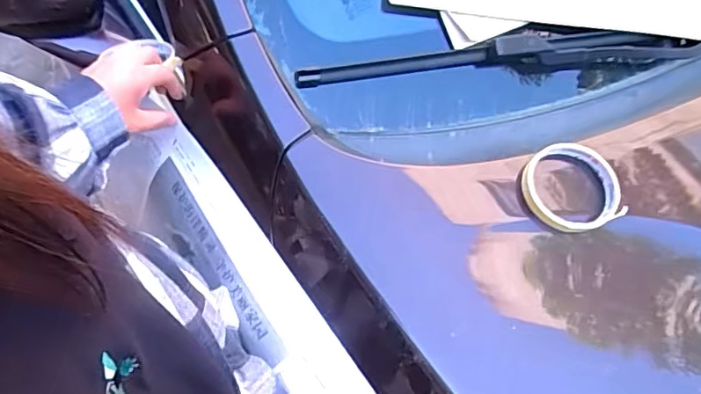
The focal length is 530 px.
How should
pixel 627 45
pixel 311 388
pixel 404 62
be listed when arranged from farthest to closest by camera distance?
pixel 627 45 > pixel 404 62 > pixel 311 388

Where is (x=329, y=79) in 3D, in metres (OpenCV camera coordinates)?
(-0.024, -0.124, 0.562)

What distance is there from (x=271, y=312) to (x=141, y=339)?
28.5 cm

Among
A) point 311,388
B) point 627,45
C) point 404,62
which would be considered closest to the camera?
point 311,388

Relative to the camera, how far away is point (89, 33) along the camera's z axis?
62.5cm

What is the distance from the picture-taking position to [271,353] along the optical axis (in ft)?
1.702

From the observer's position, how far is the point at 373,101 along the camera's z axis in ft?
1.905

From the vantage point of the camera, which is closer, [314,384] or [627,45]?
[314,384]

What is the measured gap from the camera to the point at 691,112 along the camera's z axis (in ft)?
3.681

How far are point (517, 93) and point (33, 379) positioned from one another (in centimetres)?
55.8

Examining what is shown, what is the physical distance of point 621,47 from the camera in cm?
63.1

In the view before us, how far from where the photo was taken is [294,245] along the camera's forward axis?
2.040ft

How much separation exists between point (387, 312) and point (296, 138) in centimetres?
18.7

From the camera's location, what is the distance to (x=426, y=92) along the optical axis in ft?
1.946

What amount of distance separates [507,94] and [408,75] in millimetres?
115

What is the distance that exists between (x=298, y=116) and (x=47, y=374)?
1.228 ft

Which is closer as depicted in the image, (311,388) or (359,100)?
(311,388)

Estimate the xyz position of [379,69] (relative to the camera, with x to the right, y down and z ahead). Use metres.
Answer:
(0.029, -0.135, 0.572)

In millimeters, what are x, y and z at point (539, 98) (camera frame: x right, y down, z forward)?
(207, -109, 621)

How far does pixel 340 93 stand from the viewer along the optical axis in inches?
22.62

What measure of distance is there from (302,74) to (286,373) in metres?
0.299

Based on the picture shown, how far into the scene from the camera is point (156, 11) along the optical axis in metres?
0.605
